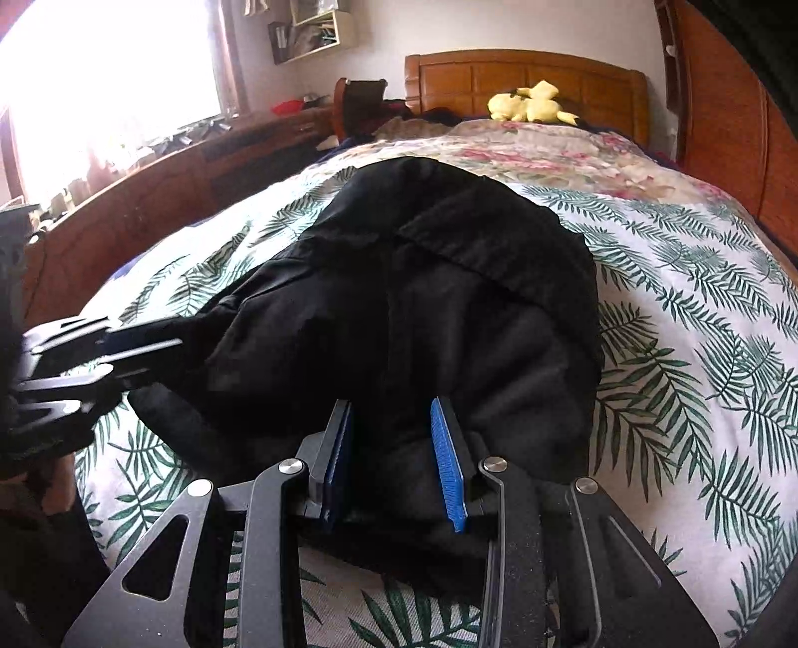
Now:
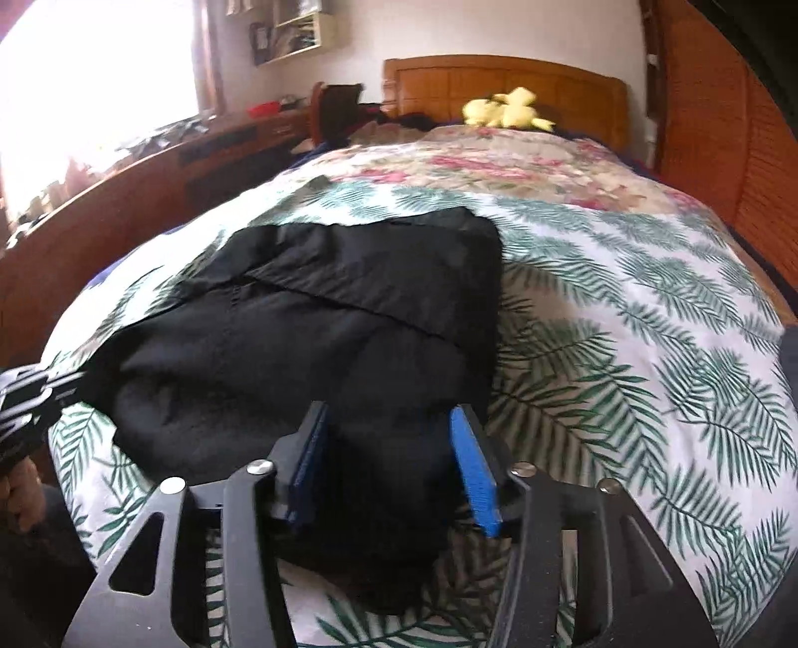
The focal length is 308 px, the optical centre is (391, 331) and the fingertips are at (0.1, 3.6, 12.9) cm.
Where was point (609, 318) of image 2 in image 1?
[649, 303]
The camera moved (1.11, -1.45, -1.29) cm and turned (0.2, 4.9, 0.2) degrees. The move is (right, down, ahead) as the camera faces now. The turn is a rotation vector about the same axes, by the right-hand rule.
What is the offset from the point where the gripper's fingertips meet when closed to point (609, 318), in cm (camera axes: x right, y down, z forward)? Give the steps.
Match in image 1: (649, 303)
Lens distortion: too large to triangulate
Depth by eye ≈ 25.2 cm
Right of the camera ≈ 22.0 cm
Down from the camera ≈ -1.2 cm
From the fingertips = (right, down, depth) − fingertips = (22.0, -1.2, 25.2) − (0.1, 3.6, 12.9) = (21.9, -4.8, 12.3) cm
Between the fingers? no
